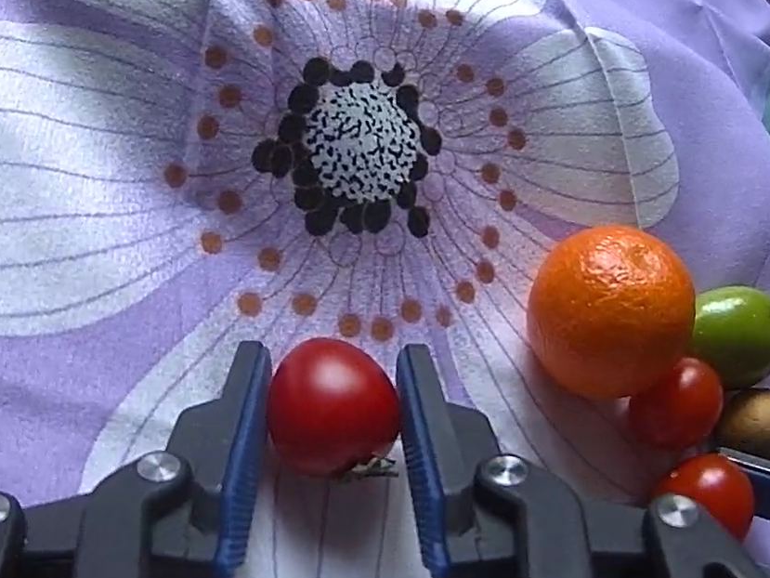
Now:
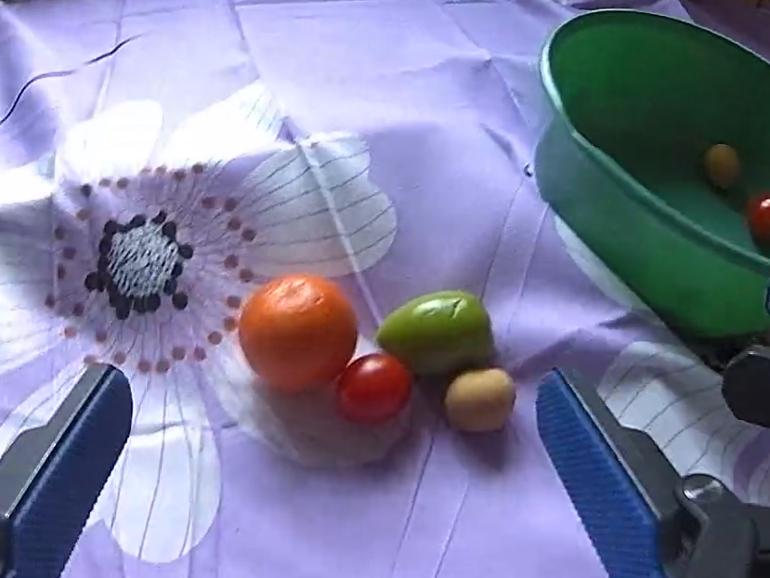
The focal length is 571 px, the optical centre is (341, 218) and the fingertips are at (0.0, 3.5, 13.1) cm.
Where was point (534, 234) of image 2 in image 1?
out of view
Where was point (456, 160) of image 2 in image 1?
[732, 117]
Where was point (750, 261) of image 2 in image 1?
out of view
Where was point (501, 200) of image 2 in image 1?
out of view
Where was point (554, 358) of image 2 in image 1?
out of view
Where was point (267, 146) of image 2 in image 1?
[540, 19]
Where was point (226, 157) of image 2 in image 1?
[490, 14]
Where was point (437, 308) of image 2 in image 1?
[753, 309]
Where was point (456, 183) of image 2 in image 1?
[735, 146]
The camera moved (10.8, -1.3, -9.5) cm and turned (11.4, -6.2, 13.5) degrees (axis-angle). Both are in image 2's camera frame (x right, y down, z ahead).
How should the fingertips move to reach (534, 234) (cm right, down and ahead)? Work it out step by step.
Same point in image 1: out of view, so can't triangulate
Estimated depth ~ 23.6 cm
Right of the camera ~ 8.3 cm
Down from the camera ~ 0.7 cm
From the fingertips = (right, down, depth) - fingertips = (8.3, 0.7, 23.6) - (0.0, 3.5, 13.1) = (8.3, -2.8, 10.5) cm
Would closing now pinch that exact spot? no
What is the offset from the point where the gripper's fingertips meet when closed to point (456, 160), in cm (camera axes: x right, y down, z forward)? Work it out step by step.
Same point in image 1: (732, 117)
Lens distortion: too large to triangulate
Estimated depth ~ 27.0 cm
Right of the camera = (x - centre x) * depth / focal length = (456 - 341) * 27.0 / 571 = 5.4 cm
Down from the camera = (y - centre y) * depth / focal length = (160 - 218) * 27.0 / 571 = -2.7 cm
From the fingertips = (right, down, depth) - fingertips = (5.4, -2.7, 27.0) - (0.0, 3.5, 13.1) = (5.4, -6.2, 13.9) cm
Would closing now pinch that exact spot? no
